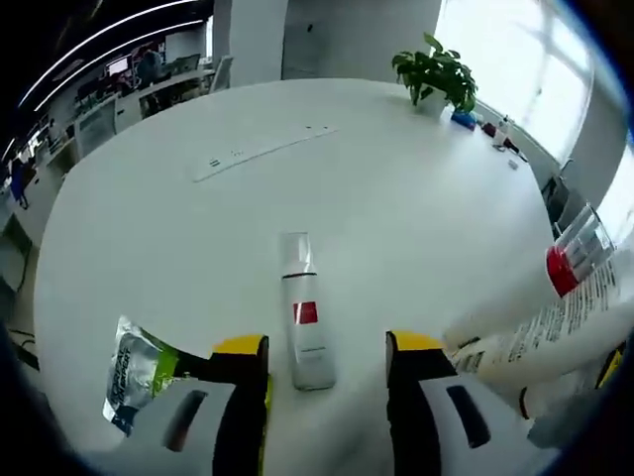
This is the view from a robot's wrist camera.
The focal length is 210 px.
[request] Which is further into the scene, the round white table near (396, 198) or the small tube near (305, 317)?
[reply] The round white table
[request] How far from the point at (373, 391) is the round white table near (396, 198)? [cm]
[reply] Around 22.6cm
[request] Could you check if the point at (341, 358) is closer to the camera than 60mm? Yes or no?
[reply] No
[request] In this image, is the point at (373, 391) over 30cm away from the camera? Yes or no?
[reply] No
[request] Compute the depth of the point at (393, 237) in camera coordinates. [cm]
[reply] Around 22.0cm
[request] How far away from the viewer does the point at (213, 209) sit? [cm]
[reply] Around 21.7cm
